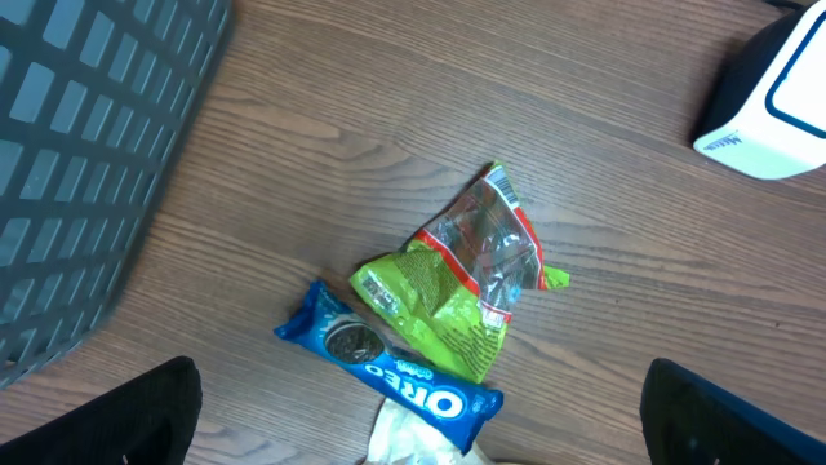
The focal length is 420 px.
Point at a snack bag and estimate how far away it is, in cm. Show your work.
Location: (443, 288)
Opposite edges: (404, 337), (535, 234)
Size in the image = sqrt((535 - 404)^2 + (337 - 234)^2) = 167 px
Actual size: about 14.0 cm
Distance = focal length * actual size / size in the image = 420 * 14.0 / 167 = 35.2 cm
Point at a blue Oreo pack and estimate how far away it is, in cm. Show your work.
Location: (454, 404)
Opposite edges: (301, 308), (482, 423)
Size in the image = sqrt((482 - 301)^2 + (423 - 308)^2) = 214 px
Actual size: about 17.9 cm
Distance = focal length * actual size / size in the image = 420 * 17.9 / 214 = 35.1 cm
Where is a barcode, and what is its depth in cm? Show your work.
Location: (497, 180)
Opposite edges: (493, 171), (511, 207)
Size in the image = sqrt((511 - 493)^2 + (207 - 171)^2) = 40 px
Actual size: about 3.5 cm
Distance = focal length * actual size / size in the image = 420 * 3.5 / 40 = 36.8 cm
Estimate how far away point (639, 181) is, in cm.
39.2
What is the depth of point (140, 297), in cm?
36.6
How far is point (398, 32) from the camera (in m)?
0.379
